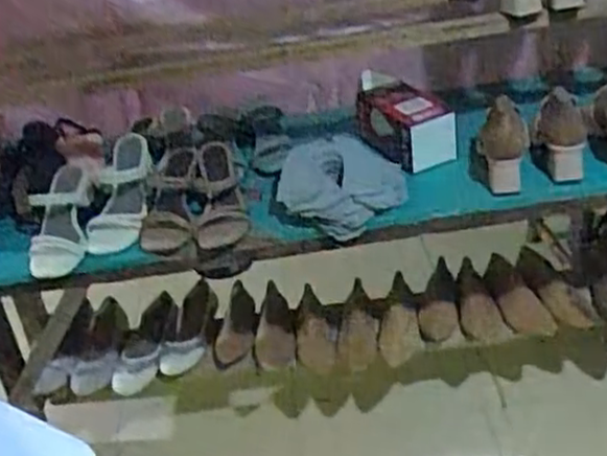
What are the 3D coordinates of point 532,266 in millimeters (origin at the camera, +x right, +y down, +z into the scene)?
(519, 86, 1772)

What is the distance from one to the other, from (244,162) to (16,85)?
0.517m

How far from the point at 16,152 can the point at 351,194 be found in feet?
2.332

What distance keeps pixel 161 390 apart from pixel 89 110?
0.749 metres

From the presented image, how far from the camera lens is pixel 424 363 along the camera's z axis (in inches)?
79.34

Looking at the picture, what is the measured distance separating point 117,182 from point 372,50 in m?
0.613

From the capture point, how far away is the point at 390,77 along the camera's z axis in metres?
1.699

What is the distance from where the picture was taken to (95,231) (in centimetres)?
140.6

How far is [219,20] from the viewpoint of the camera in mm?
1574

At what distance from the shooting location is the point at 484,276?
183.8 cm

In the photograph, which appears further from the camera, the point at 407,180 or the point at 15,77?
the point at 15,77

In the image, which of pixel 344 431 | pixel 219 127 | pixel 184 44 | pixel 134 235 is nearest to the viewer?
pixel 134 235

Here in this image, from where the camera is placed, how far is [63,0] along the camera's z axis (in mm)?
1612

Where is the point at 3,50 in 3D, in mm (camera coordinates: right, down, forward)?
(-624, -368, 1642)

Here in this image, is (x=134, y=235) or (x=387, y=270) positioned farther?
(x=387, y=270)

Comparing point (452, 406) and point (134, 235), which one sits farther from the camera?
point (452, 406)

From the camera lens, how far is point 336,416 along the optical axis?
1.917 meters

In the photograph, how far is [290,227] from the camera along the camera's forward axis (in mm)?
1368

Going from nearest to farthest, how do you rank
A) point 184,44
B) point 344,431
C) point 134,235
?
point 134,235, point 184,44, point 344,431

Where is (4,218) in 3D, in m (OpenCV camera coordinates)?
(-0.551, -0.018, 1.457)

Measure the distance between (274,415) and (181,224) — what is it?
0.744 m

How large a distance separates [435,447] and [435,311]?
0.349 meters

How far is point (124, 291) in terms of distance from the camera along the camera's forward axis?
1943 millimetres
